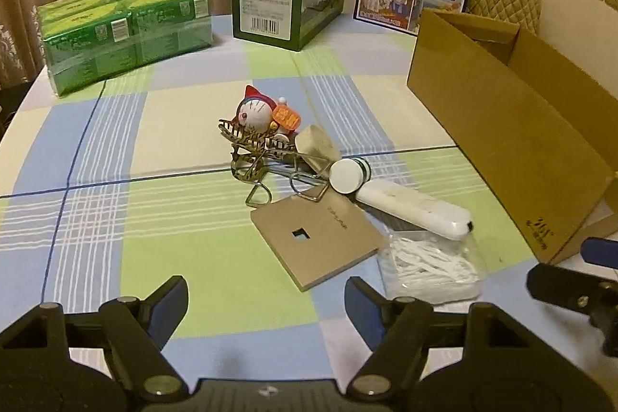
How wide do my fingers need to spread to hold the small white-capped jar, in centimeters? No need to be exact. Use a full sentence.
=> A grasp on the small white-capped jar requires a jaw opening of about 4 centimeters.
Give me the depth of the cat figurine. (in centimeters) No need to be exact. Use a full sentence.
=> The camera is separated from the cat figurine by 37 centimeters.
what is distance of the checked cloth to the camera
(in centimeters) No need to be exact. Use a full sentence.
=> In this image, the depth of the checked cloth is roughly 33 centimeters.
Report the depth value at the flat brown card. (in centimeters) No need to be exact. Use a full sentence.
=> The image puts the flat brown card at a depth of 29 centimeters.
